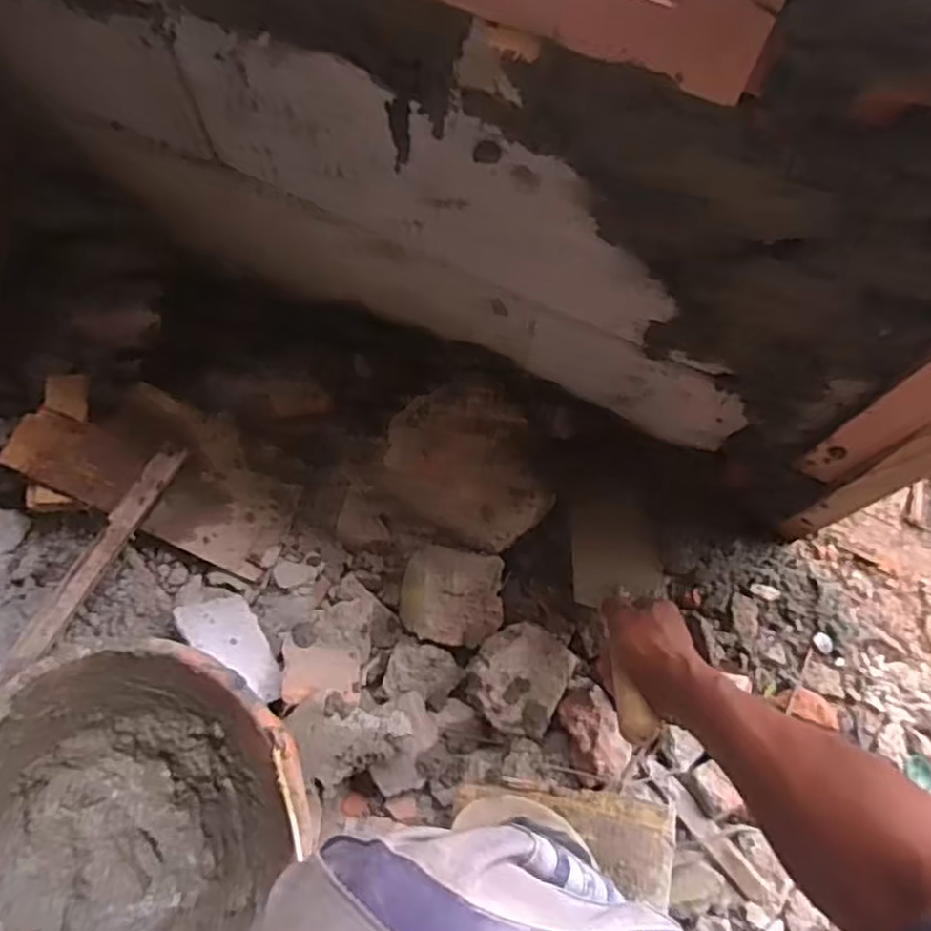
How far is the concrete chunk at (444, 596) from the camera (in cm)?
74.4
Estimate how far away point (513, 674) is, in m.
0.70
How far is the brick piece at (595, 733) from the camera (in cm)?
71.9
